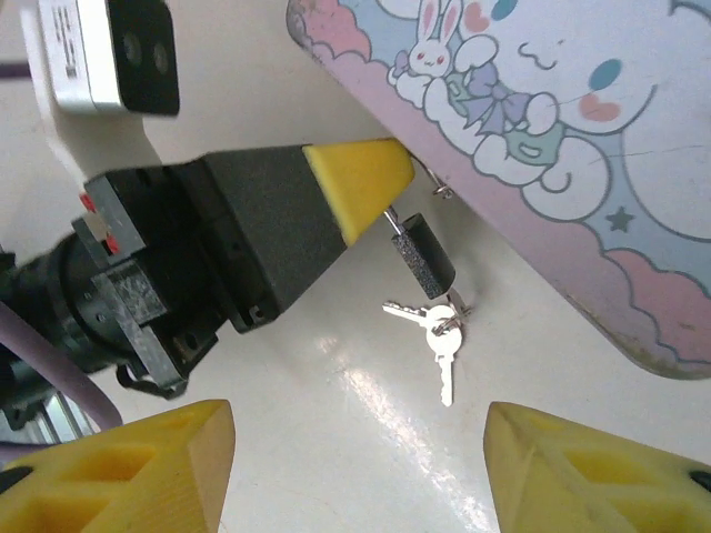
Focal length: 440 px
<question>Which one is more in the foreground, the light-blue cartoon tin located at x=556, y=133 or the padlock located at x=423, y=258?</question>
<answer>Going with the light-blue cartoon tin.</answer>
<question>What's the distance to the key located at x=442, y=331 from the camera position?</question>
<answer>The camera is 20.2 centimetres from the key located at x=442, y=331.</answer>
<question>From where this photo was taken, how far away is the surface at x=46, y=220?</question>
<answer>I'd estimate 39.2 centimetres.</answer>
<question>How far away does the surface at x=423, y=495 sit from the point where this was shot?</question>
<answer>Depth: 20.4 centimetres.</answer>
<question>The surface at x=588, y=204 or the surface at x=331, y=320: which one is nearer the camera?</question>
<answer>The closer one is the surface at x=588, y=204.</answer>
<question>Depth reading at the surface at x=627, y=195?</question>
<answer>The surface at x=627, y=195 sits about 10.3 centimetres away.</answer>
